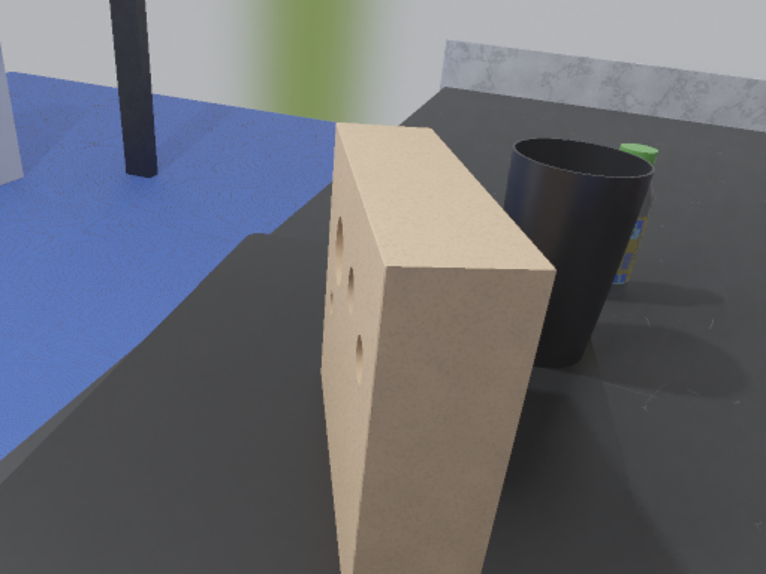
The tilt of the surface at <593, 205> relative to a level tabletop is 88 degrees.
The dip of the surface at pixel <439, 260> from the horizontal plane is 2 degrees.
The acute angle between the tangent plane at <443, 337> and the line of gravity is 0 degrees.
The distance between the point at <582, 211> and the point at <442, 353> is 22.0 cm.
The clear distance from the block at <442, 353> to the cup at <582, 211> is 7.4 cm.
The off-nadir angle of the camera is 63 degrees.
